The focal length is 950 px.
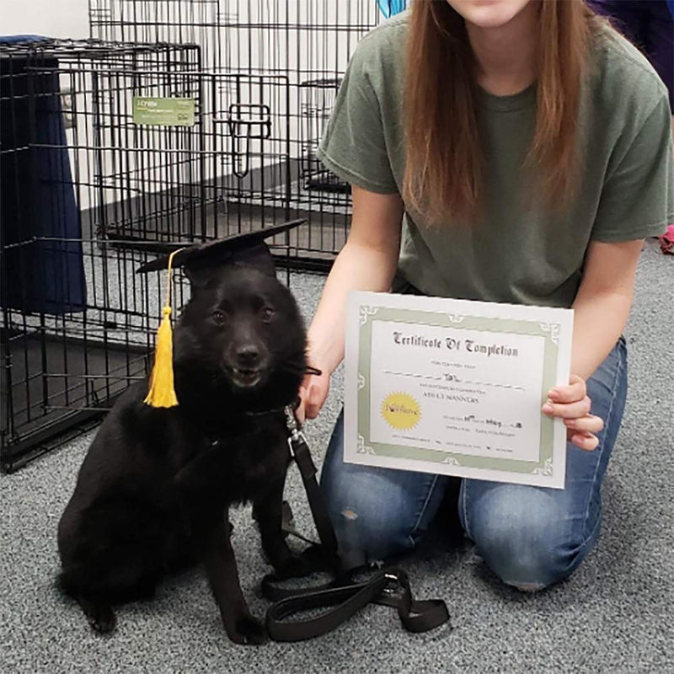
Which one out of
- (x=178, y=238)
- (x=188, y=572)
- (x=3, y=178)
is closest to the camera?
(x=188, y=572)

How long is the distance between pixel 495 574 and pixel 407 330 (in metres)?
0.44

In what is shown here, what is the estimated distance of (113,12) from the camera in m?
3.97

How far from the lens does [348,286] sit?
1.54 meters

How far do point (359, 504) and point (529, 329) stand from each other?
1.33 feet

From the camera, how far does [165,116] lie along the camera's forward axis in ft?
6.89

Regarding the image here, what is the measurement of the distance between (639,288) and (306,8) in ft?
7.68

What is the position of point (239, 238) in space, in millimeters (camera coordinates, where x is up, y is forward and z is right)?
(126, 1218, -124)

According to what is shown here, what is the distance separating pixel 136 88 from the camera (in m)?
2.46

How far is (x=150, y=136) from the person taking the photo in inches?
137

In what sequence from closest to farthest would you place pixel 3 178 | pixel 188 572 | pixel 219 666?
pixel 219 666, pixel 188 572, pixel 3 178

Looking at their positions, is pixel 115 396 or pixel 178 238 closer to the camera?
pixel 115 396

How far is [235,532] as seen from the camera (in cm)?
167

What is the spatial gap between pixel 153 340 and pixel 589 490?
128cm

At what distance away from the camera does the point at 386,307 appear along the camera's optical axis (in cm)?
139

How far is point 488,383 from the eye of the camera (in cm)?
137

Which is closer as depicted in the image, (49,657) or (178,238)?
(49,657)

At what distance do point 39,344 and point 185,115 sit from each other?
2.66ft

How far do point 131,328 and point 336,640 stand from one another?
1306 millimetres

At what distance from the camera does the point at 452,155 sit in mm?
1365

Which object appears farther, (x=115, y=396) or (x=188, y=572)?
(x=115, y=396)

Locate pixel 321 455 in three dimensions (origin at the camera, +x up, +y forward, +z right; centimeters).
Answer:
(-25, 200, -3)

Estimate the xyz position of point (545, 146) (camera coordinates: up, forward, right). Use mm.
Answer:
(263, 1316, 288)
